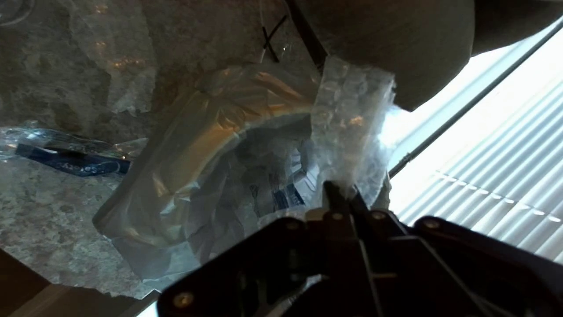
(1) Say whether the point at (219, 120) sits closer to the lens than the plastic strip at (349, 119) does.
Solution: Nope
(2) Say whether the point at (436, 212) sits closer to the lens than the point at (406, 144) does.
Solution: Yep
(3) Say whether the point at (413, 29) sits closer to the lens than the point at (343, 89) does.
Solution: Nope
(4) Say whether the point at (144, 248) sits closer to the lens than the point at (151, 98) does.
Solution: Yep
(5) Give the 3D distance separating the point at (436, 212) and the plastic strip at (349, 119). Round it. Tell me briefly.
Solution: Roughly 16 inches in a straight line.
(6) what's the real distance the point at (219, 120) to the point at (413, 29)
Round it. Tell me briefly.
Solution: About 14 inches.
